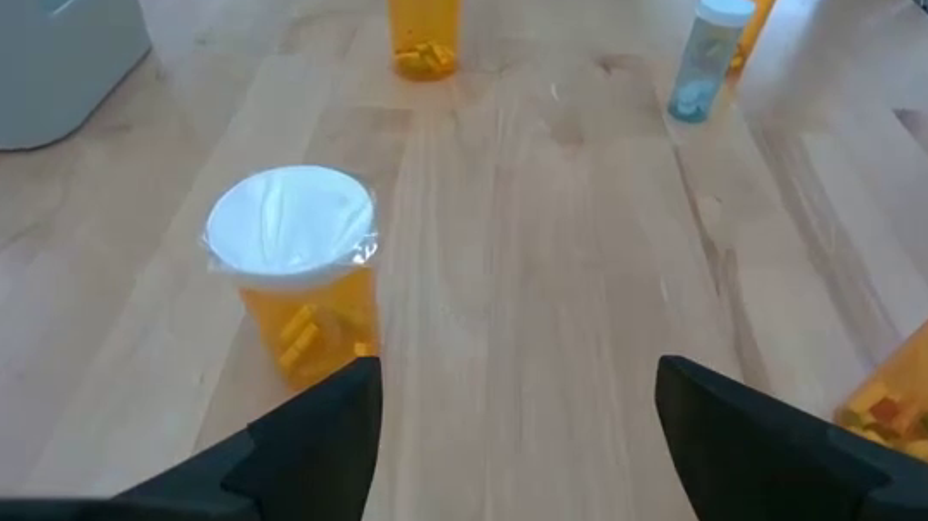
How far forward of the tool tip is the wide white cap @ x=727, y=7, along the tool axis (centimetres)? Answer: 20.2
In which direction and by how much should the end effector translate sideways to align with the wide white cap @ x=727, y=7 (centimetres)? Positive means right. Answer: +11.2
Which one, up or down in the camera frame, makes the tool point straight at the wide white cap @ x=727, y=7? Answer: up
